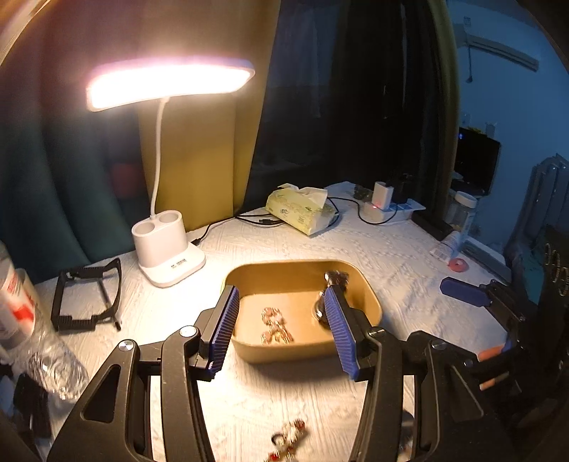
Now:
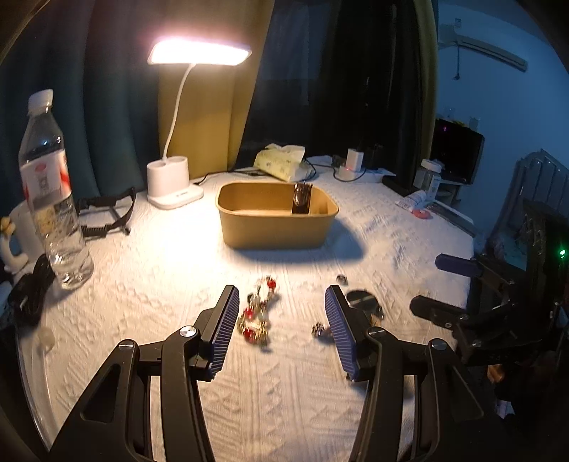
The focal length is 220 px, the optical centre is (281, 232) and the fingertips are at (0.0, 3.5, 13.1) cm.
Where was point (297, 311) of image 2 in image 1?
[328, 445]
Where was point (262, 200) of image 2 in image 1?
[282, 281]
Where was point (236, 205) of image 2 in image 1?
[248, 288]
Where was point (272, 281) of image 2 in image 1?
[300, 423]
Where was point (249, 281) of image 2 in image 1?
[272, 413]
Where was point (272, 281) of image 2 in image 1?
[300, 424]
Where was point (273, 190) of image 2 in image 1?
[295, 269]
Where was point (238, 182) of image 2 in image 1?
[251, 262]
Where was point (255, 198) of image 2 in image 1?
[272, 279]
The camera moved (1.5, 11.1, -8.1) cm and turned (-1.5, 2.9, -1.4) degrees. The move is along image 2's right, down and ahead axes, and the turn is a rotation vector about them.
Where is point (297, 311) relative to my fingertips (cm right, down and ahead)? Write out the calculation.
In image 1: (328, 445)
Lens distortion: too large to triangulate
Depth ≈ 20.9 cm
Right of the camera ≈ 1.6 cm
Down from the camera ≈ 7.9 cm
Offset = (right, down, depth) - fingertips = (1.6, 7.9, 20.9) - (0.0, 3.5, 13.1) = (1.6, 4.4, 7.8) cm
Between the fingers? no
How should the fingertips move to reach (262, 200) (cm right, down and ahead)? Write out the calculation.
In image 1: (282, 281)
Lens distortion: small
With the camera's turn undone = (282, 281) rotated by (1.5, -2.9, 1.4) degrees = (270, 275)
Disparity in y = 275 - 200 = 75 px
Pixels from centre = 275 - 232 = 43 px
Depth = (focal length * move down - pixels from centre * move ahead) / disparity = (220 * 11.1 - 43 * (-8.1)) / 75 = (2442 - (-348.3)) / 75 = 2790.3 / 75 = 37.2 cm
Right of the camera = (x - centre x) * depth / focal length = (262 - 281) * 37.2 / 220 = -3.2 cm
Down from the camera = (y - centre y) * depth / focal length = (200 - 232) * 37.2 / 220 = -5.4 cm
Offset = (right, down, depth) - fingertips = (-3.2, -5.4, 37.2) - (0.0, 3.5, 13.1) = (-3.2, -8.9, 24.1) cm
Between the fingers? no
